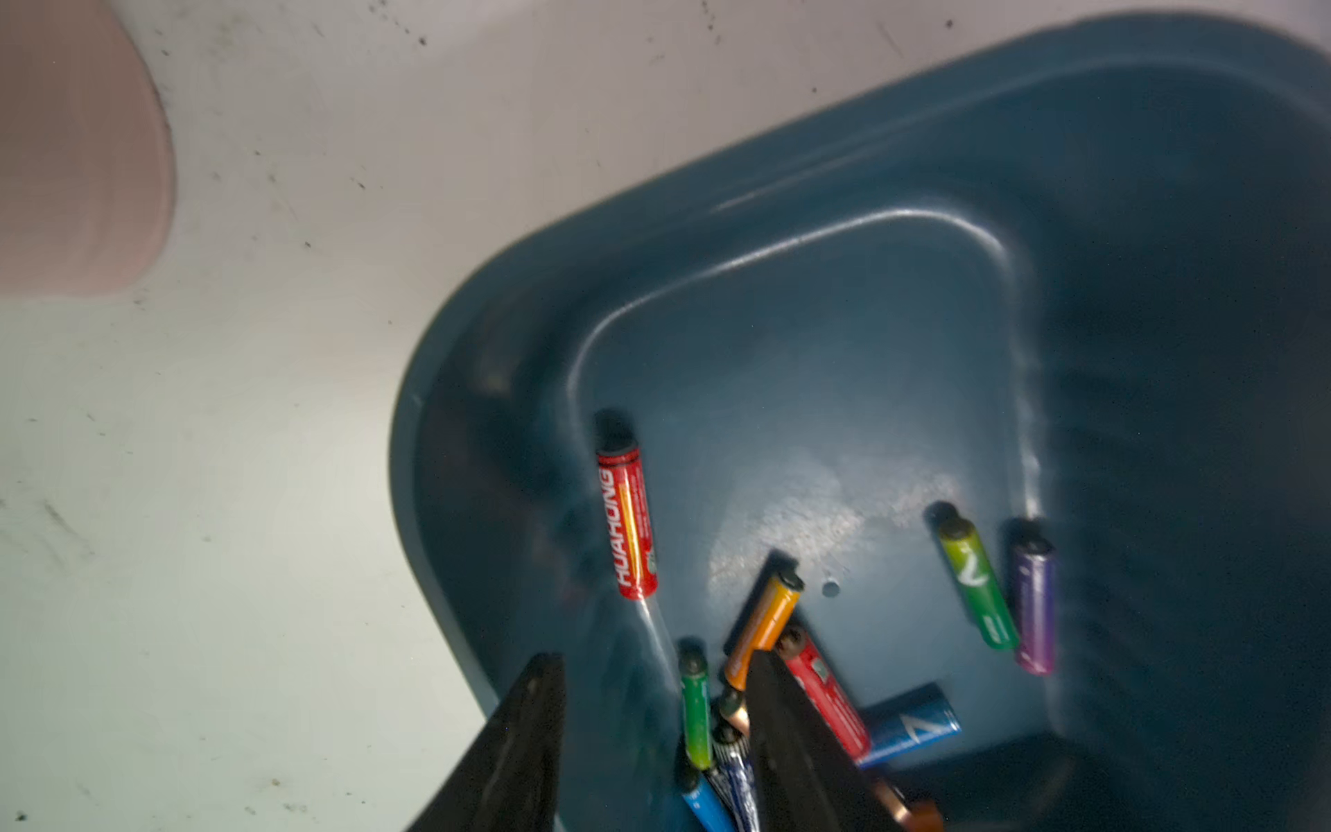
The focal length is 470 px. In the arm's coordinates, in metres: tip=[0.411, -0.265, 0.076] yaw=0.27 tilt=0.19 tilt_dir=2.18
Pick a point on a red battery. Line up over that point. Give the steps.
Red battery: pixel (797, 651)
Going straight down, the gripper lands at: (672, 517)
Gap right in the image ≈ 0.042 m
Gap up in the image ≈ -0.042 m
Image right, in the arm's axes = (cos(yaw), sin(yaw)) = (cos(0.27), sin(0.27)) = (0.964, 0.267)
Image up, in the arm's axes = (-sin(yaw), cos(yaw)) = (-0.267, 0.964)
Move = gap right · image right + gap up · image up = 0.042 · (0.964, 0.267) + (-0.042) · (-0.267, 0.964) = (0.052, -0.029) m
New position = tip + move = (0.411, -0.265) + (0.052, -0.029) = (0.463, -0.294) m
Length of the move = √(0.052² + (-0.029)²) = 0.060 m
Already lined up (within 0.02 m)? 0.060 ≥ 0.02, so no
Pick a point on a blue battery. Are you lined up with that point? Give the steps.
Blue battery: pixel (912, 720)
Going straight down, the gripper lands at: (672, 517)
Gap right in the image ≈ 0.087 m
Gap up in the image ≈ -0.073 m
Image right, in the arm's axes = (cos(yaw), sin(yaw)) = (cos(0.27), sin(0.27)) = (0.964, 0.267)
Image up, in the arm's axes = (-sin(yaw), cos(yaw)) = (-0.267, 0.964)
Move = gap right · image right + gap up · image up = 0.087 · (0.964, 0.267) + (-0.073) · (-0.267, 0.964) = (0.103, -0.047) m
New position = tip + move = (0.411, -0.265) + (0.103, -0.047) = (0.514, -0.312) m
Length of the move = √(0.103² + (-0.047)²) = 0.113 m
Lined up (within 0.02 m)? 0.113 ≥ 0.02, so no
